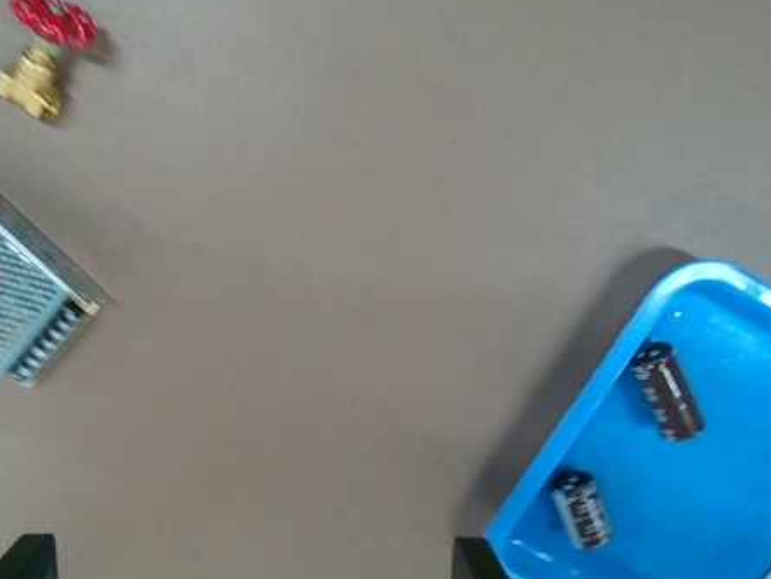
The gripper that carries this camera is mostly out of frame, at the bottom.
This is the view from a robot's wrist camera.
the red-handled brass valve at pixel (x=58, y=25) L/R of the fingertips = left
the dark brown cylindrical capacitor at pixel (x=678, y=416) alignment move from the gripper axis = right by 26.0cm, down by 2.5cm
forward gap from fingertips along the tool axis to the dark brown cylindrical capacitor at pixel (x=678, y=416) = 27.1cm
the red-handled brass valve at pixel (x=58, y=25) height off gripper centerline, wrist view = up by 21.7cm
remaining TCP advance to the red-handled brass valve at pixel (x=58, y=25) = 25.6cm
